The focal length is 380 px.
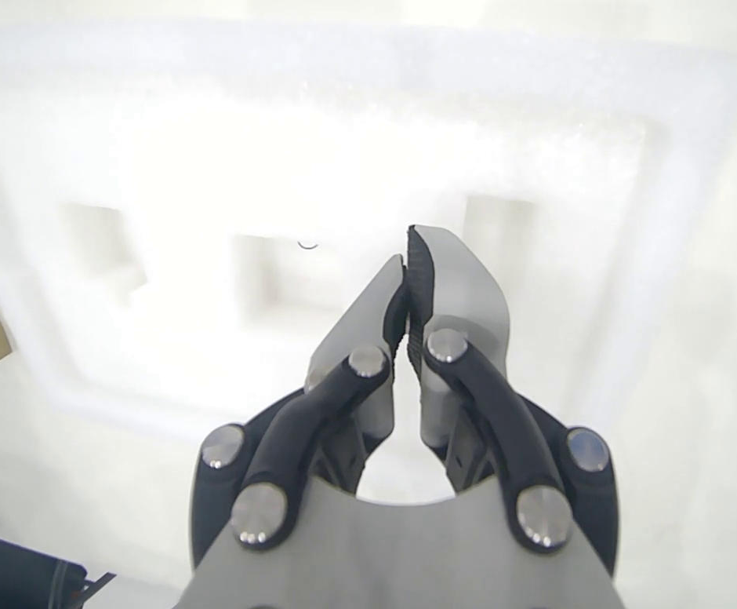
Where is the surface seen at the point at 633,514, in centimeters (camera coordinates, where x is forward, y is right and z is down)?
(26.6, 19.4, 15.6)

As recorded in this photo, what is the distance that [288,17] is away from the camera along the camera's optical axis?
0.155 meters

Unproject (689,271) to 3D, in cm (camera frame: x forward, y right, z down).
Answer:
(17.7, 16.9, -1.6)

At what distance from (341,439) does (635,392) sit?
218mm

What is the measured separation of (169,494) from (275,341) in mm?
226

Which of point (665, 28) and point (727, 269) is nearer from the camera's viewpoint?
point (665, 28)

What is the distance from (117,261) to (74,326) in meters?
0.051

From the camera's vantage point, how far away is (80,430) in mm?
320

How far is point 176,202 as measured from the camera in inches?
7.13

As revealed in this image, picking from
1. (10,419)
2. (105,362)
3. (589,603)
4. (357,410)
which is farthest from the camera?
(10,419)

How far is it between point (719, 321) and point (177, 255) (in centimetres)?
29.3

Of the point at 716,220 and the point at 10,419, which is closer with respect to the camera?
the point at 716,220

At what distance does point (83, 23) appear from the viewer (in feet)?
0.558

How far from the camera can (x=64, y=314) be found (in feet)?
0.746

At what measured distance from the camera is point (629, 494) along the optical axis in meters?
0.257

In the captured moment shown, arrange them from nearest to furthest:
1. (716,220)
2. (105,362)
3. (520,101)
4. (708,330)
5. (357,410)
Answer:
1. (357,410)
2. (520,101)
3. (716,220)
4. (708,330)
5. (105,362)

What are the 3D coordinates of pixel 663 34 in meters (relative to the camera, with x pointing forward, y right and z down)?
(0.131, 0.126, -0.114)

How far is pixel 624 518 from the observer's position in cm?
26.9

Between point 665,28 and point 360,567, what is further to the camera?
point 665,28

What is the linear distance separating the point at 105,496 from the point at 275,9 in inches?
16.14

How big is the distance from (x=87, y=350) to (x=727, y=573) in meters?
0.511

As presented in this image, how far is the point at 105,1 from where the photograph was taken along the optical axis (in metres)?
0.165

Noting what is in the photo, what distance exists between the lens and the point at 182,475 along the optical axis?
0.325 meters
